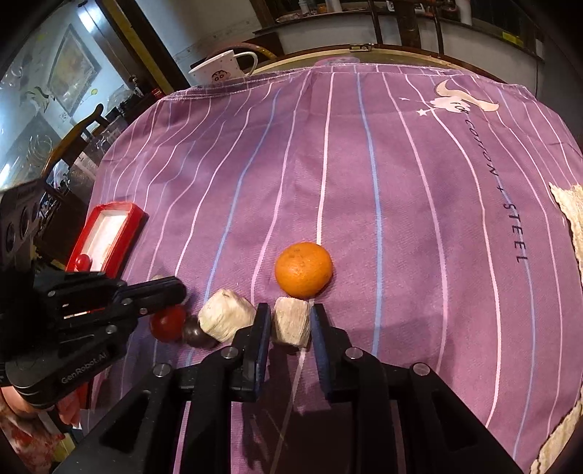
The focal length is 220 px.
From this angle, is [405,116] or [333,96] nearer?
[405,116]

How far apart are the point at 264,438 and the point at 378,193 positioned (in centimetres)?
19.2

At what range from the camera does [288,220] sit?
0.571ft

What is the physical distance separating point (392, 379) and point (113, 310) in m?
0.15

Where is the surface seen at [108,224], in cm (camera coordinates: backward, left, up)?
(-30.5, 32.2, 4.9)

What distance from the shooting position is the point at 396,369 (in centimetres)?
6.8

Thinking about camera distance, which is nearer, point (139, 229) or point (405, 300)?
point (405, 300)

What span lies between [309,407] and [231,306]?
0.250 ft

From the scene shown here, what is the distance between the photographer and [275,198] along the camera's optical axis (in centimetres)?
18.8

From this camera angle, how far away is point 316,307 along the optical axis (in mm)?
115

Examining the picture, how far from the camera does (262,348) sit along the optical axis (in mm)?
88

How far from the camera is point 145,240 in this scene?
228 mm

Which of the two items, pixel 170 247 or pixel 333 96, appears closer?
pixel 170 247

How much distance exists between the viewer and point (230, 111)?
0.34 meters

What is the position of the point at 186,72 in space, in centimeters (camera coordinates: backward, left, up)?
(-124.6, 82.9, 146.8)

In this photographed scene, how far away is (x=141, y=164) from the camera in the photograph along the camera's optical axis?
1.025ft

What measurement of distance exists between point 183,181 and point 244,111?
0.512 feet
